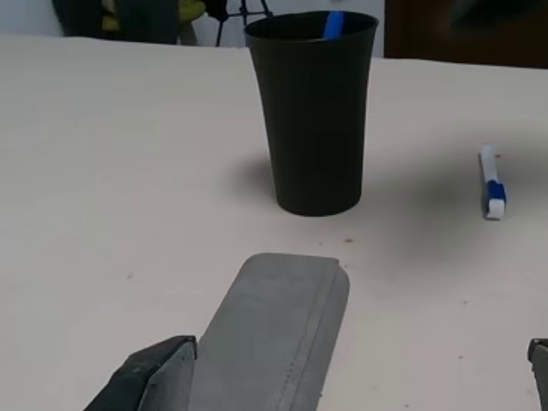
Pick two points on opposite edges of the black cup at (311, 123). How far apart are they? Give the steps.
Physical span ≈ 13.2 cm
Endpoints: (311, 11), (311, 216)
Span in pixels = 216 - 11 = 205 px
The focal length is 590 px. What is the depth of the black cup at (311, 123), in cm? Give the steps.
Depth = focal length · physical span / span in pixels = 590 · 13.2 / 205 = 38.0 cm
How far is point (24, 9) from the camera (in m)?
1.583
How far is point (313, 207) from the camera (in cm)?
38.6
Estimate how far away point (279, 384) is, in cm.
22.8
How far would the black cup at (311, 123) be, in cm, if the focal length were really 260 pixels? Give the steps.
Depth = focal length · physical span / span in pixels = 260 · 13.2 / 205 = 16.7 cm
